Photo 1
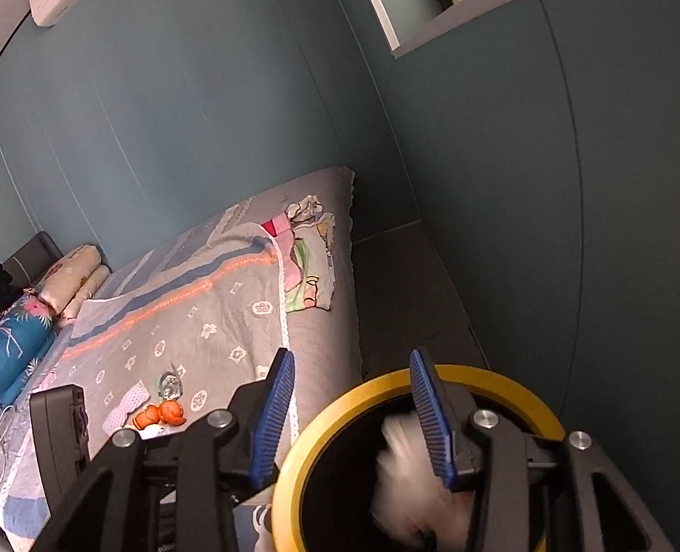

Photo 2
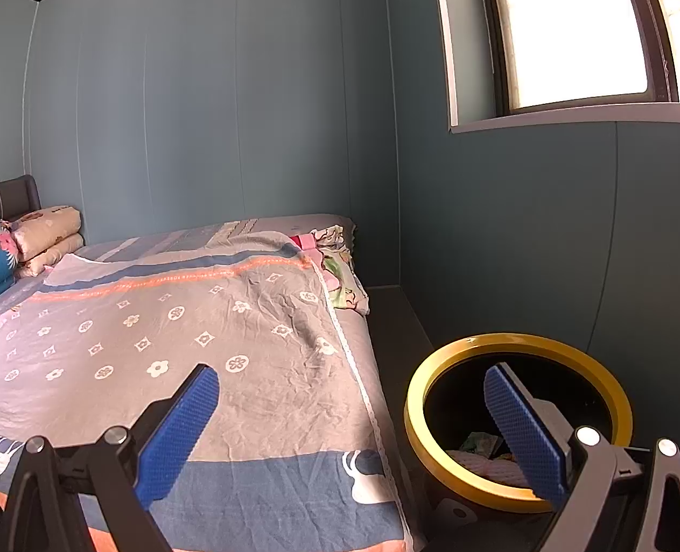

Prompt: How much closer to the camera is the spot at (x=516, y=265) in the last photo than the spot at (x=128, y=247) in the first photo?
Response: 1280 mm

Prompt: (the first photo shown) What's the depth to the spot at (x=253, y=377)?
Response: approximately 530 mm

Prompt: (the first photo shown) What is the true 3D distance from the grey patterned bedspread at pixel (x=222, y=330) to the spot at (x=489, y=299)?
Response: approximately 589 mm

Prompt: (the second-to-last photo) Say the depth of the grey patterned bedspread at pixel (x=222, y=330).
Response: approximately 676 mm

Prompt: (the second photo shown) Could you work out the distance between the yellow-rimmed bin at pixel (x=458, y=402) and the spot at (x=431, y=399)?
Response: approximately 68 mm

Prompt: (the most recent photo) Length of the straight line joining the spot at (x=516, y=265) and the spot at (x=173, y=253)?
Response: approximately 1023 mm

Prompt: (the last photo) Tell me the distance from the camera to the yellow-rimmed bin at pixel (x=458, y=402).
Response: approximately 412 mm

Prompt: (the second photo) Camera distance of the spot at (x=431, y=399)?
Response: approximately 373 mm

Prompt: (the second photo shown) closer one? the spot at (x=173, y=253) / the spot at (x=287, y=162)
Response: the spot at (x=173, y=253)

